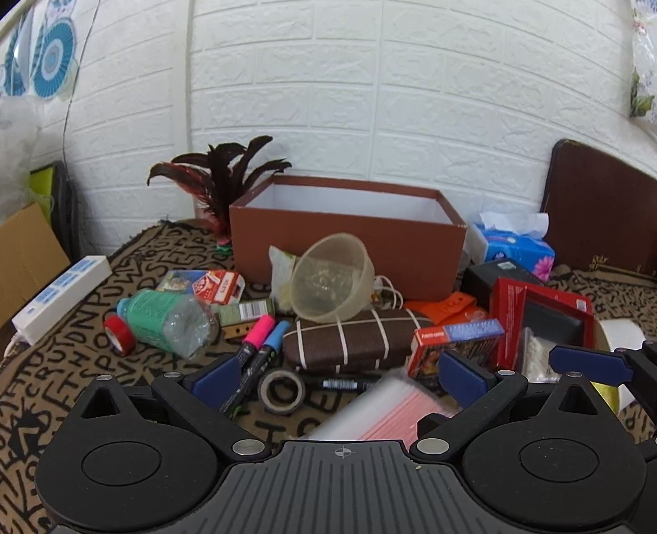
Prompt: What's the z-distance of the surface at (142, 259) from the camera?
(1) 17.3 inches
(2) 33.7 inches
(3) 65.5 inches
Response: (1)

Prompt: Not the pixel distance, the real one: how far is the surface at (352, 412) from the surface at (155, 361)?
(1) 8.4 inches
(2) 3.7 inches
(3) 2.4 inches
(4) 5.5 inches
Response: (1)

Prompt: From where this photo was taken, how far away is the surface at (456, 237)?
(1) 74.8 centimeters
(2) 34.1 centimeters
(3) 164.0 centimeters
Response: (2)

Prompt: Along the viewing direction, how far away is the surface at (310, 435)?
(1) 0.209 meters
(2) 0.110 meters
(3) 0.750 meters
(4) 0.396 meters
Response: (1)

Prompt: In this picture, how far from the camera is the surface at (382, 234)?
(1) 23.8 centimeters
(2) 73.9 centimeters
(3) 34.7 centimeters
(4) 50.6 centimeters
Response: (3)

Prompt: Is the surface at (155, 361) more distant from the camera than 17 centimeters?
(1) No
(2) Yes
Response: (2)

